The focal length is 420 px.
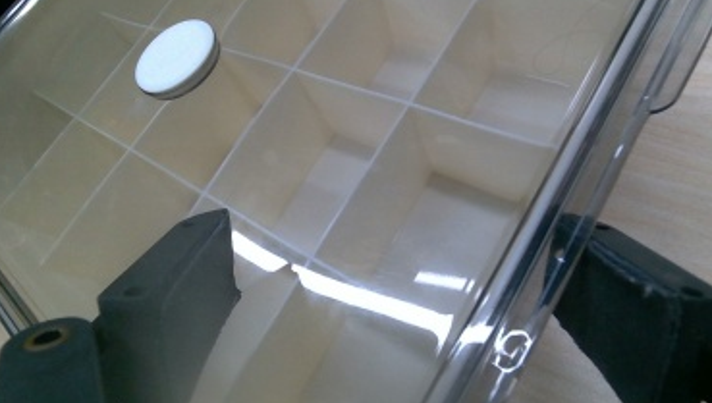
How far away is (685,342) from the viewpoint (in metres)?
0.06

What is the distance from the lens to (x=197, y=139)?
211 millimetres

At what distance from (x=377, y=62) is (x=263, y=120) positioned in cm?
7.3

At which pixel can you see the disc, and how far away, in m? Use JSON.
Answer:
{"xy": [176, 56], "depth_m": 0.153}

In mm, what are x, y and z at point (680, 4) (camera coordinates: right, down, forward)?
(76, -46, 100)

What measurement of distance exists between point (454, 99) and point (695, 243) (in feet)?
0.33

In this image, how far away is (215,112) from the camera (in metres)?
0.21

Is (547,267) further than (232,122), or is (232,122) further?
(232,122)

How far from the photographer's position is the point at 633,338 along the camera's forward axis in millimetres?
69

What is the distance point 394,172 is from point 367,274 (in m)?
0.05

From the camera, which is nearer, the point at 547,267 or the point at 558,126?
the point at 547,267

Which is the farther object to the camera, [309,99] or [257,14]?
[257,14]

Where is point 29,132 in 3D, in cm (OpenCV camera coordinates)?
(-19.1, -4.1, 24.3)

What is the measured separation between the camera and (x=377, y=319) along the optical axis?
167 millimetres

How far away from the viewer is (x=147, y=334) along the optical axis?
2.51 inches

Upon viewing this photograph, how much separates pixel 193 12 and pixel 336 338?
0.20m

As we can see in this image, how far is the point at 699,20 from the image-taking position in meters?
0.10

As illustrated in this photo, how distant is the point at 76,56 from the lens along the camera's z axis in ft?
0.83
